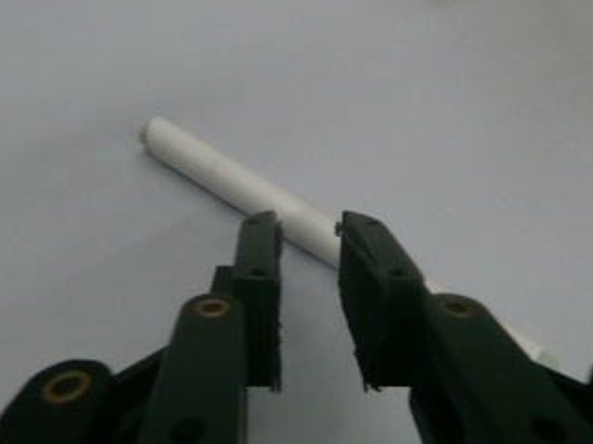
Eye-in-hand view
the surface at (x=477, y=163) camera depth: 16.4 centimeters
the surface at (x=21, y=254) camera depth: 11.3 centimeters
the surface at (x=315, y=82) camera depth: 16.7 centimeters
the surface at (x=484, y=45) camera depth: 19.9 centimeters
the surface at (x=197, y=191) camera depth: 13.3 centimeters
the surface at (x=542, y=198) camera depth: 16.3 centimeters
